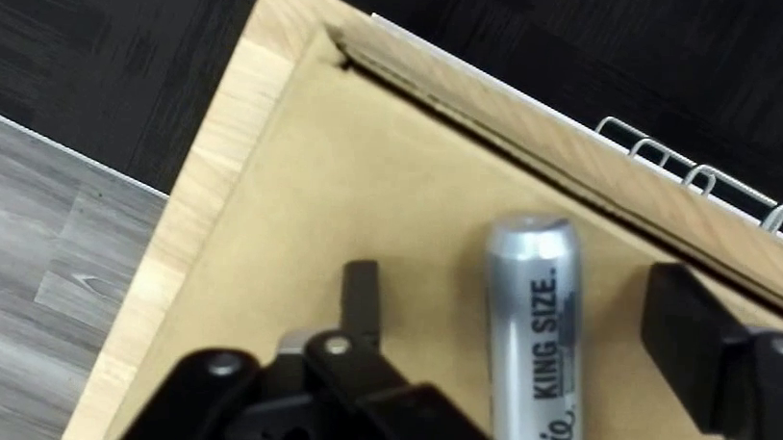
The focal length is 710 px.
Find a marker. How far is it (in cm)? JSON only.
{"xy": [536, 342], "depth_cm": 15.2}
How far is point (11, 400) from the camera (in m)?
1.25
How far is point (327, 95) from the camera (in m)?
0.16
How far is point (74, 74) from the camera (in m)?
1.09
